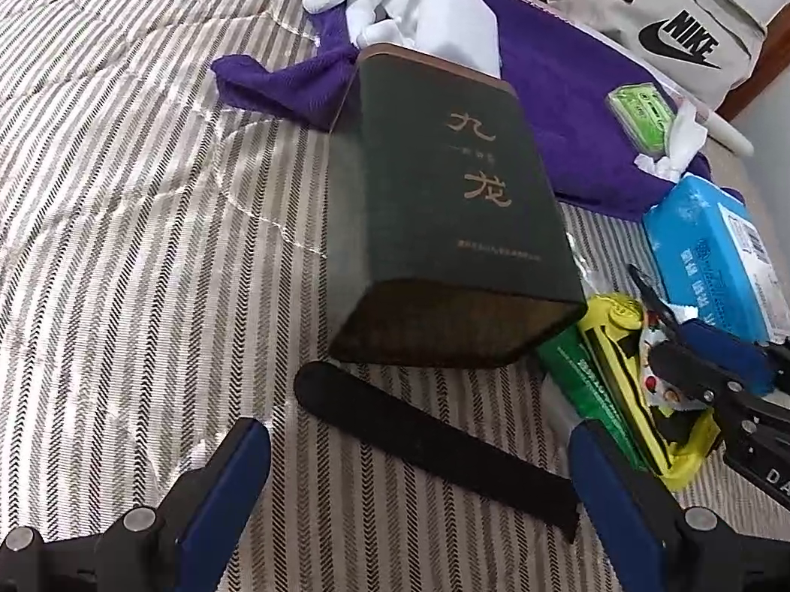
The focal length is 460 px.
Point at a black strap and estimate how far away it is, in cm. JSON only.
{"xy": [329, 393], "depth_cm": 16.1}
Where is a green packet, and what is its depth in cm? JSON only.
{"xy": [637, 106], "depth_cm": 34.8}
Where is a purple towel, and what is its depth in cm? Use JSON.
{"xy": [562, 75], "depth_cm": 36.8}
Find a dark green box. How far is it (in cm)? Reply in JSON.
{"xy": [450, 261], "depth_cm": 13.1}
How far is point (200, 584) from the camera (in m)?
0.065
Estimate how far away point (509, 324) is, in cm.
15.7
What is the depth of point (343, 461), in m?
0.155
